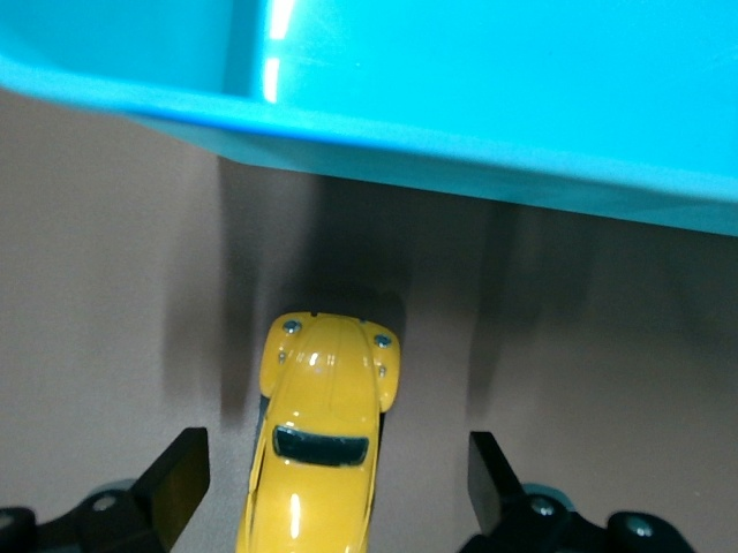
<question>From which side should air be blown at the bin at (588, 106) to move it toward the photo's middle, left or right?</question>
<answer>right</answer>
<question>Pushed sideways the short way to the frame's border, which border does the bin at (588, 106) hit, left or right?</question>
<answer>right</answer>
